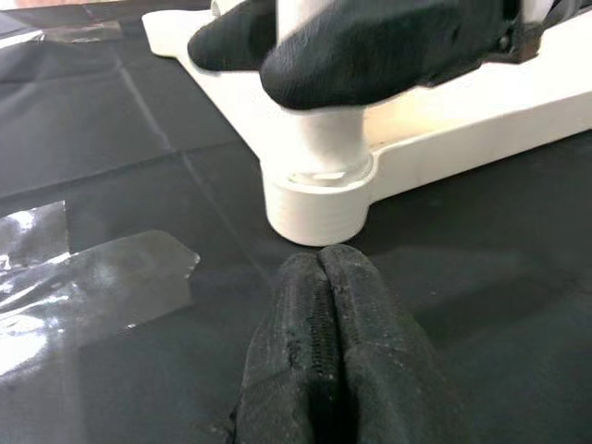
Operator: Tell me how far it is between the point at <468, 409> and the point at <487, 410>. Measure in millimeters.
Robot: Looks like 7 millimeters.
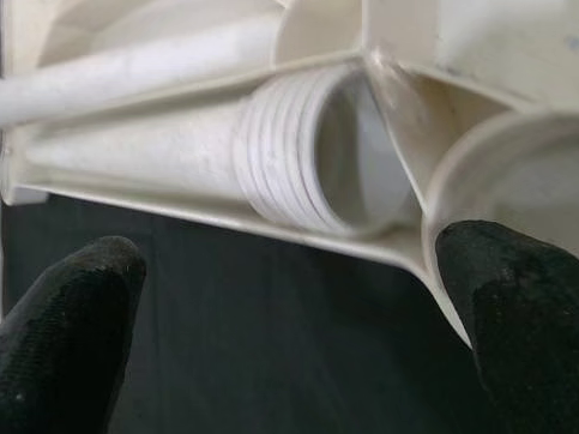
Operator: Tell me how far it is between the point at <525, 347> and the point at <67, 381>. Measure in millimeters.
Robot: Looks like 64 millimeters.
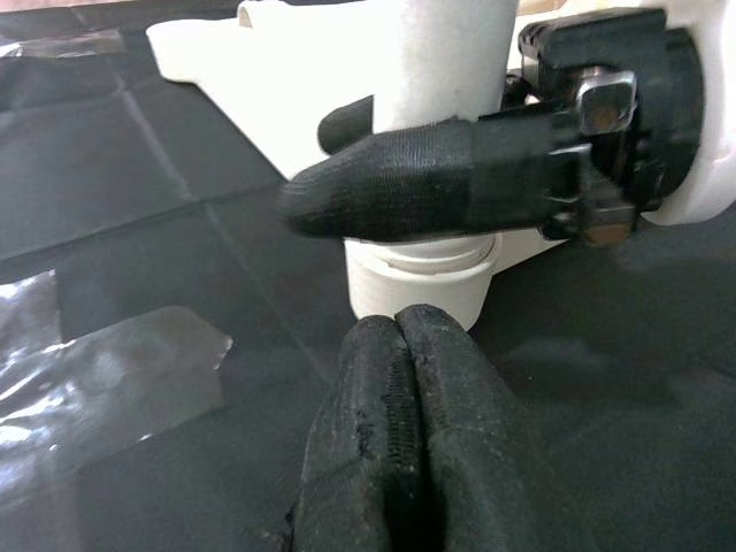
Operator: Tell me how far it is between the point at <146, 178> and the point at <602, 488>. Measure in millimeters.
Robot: Looks like 251 millimeters.
